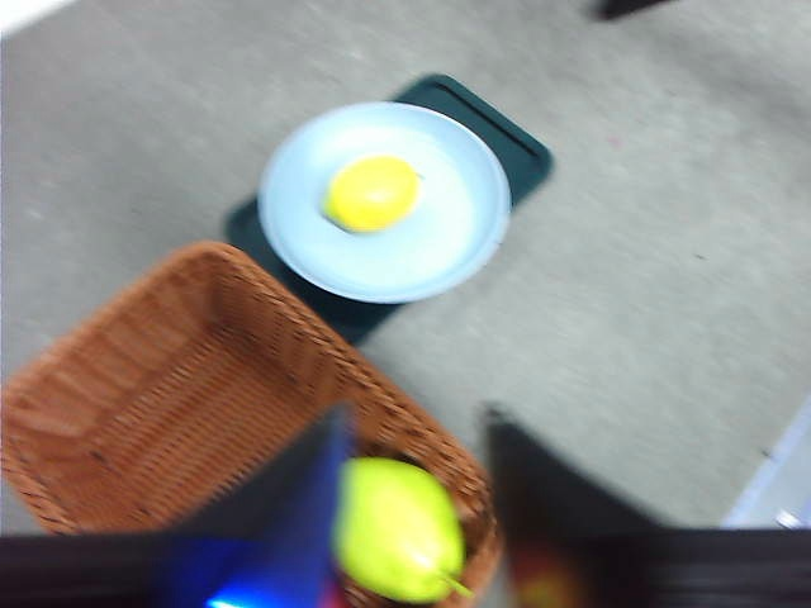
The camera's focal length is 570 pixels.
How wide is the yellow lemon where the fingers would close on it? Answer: 7.5 cm
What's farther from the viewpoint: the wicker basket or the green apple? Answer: the wicker basket
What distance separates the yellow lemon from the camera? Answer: 44.6 cm
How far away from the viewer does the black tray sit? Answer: 54.1 cm
